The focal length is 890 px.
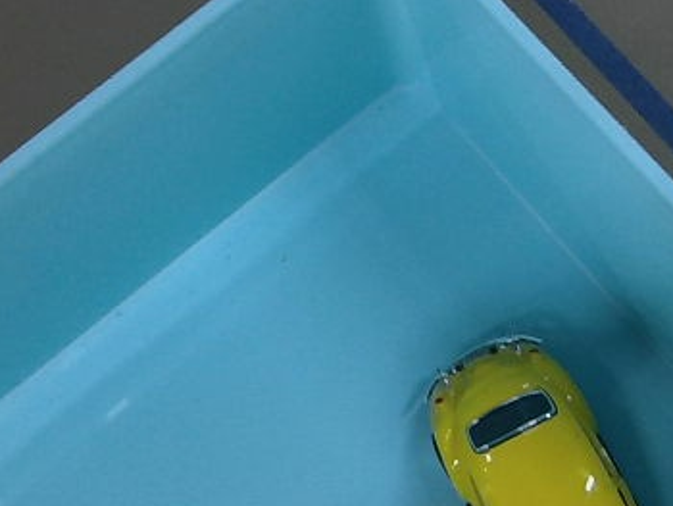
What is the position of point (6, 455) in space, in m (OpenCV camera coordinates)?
(-0.111, 0.068, 0.314)

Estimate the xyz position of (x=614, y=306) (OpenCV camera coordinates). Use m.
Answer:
(0.092, 0.018, 0.291)

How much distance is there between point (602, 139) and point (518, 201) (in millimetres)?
95

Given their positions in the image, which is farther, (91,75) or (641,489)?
(91,75)

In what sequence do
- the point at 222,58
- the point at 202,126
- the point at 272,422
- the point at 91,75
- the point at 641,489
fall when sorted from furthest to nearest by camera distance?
the point at 91,75, the point at 272,422, the point at 641,489, the point at 202,126, the point at 222,58

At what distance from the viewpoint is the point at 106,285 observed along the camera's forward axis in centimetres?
29.9

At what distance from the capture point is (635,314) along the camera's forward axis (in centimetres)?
28.4

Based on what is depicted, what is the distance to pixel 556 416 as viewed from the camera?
0.852 ft

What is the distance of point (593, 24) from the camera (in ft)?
1.023

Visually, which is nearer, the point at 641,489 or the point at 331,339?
the point at 641,489

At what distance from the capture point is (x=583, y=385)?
0.288 m

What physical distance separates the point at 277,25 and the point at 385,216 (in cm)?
9.1

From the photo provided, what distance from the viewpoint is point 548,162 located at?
0.835ft

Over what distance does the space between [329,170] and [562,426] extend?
118mm

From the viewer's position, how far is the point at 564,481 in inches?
10.04

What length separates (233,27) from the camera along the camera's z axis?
22.7cm

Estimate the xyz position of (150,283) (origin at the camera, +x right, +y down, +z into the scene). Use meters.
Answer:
(-0.065, 0.010, 0.316)

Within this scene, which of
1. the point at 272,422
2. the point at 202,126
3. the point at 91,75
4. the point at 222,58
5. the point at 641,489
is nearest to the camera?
the point at 222,58

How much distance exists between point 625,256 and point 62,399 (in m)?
0.193

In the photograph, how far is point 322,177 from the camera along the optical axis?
31.4 cm

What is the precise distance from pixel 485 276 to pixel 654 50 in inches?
4.02

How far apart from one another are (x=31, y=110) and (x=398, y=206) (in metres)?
0.148

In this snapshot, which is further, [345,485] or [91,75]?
[91,75]
